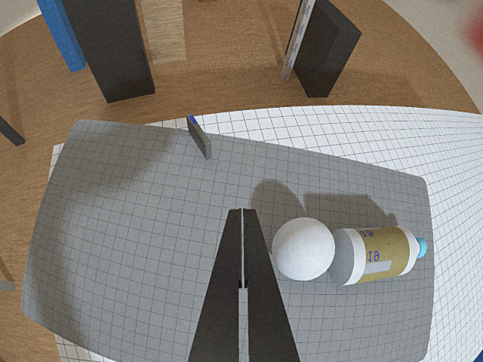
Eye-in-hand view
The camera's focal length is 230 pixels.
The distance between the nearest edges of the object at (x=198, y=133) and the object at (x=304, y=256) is 128mm.
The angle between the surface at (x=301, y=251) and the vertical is 65 degrees.
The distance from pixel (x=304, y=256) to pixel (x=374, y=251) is 84mm.
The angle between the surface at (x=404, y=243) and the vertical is 81 degrees.
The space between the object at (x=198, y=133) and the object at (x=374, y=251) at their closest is 183mm.
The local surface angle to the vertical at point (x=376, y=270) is 51 degrees.
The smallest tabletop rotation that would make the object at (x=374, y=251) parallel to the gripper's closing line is 1 degree.
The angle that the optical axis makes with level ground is 67 degrees.
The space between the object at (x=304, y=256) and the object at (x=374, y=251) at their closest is 10mm.
